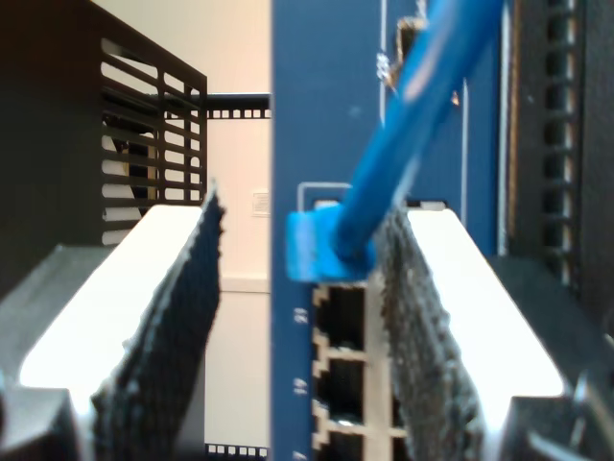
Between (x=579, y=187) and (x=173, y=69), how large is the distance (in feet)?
1.364

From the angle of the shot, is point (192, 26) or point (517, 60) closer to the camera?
point (517, 60)

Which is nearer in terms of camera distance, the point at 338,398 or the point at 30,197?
the point at 338,398

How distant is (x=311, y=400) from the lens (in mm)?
118

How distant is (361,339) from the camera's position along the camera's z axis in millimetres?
117

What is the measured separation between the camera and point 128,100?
38.9cm

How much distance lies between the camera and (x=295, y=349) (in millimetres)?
118

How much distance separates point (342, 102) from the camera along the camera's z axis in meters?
0.114

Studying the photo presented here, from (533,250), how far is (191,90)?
457 millimetres

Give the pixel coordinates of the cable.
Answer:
(413, 124)

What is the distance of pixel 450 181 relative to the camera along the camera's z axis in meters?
0.113

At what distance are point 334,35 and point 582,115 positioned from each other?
4.8 cm

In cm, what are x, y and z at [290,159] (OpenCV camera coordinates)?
(-0.5, -1.4, 11.6)

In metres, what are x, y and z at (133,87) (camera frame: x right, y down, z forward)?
(-0.122, -0.095, 0.397)

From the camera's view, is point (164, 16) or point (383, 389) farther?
point (164, 16)

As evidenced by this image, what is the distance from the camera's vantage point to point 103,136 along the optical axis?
0.356m

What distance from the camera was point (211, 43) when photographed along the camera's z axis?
188.5 centimetres

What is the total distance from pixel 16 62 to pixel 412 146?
26.1 centimetres
